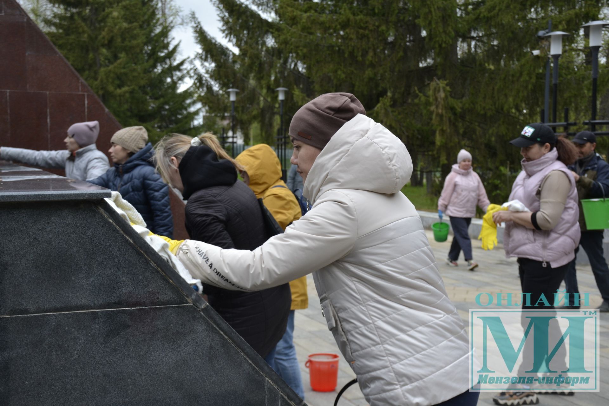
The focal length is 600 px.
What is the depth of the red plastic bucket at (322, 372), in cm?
433.6
